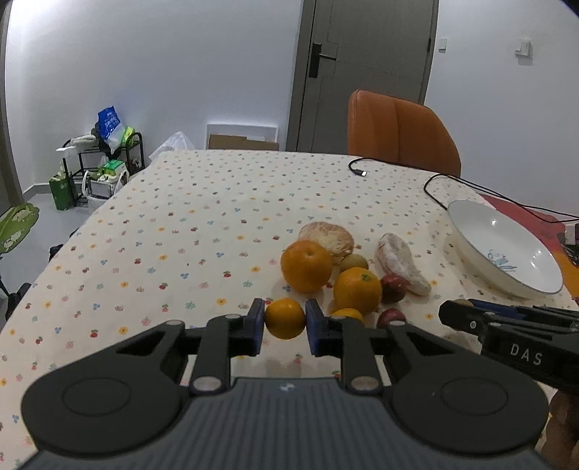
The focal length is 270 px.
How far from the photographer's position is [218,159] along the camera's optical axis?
45.3 cm

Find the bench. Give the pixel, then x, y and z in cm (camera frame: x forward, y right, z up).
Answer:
(181,231), at (26.8, -11.1, 1.1)

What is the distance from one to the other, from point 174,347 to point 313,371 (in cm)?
10.9

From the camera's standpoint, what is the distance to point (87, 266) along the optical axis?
0.206m

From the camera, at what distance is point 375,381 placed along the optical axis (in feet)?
0.199

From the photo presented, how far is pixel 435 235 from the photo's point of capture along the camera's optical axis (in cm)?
31.7

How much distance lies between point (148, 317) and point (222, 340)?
0.126 meters

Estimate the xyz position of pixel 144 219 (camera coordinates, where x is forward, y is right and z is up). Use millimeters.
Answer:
(279, -163, 25)

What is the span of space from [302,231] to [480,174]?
1217mm

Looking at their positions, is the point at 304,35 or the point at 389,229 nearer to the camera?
the point at 389,229

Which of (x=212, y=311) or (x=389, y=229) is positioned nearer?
(x=212, y=311)

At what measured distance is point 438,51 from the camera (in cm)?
118.5

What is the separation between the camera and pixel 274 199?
0.346 metres

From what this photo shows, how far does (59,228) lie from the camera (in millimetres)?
1367

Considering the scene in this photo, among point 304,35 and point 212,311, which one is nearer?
point 212,311

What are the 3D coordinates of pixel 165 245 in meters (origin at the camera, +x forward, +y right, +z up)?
(0.247, -0.119, -0.003)

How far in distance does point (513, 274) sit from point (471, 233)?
8.9 cm

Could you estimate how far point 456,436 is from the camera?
3.6cm
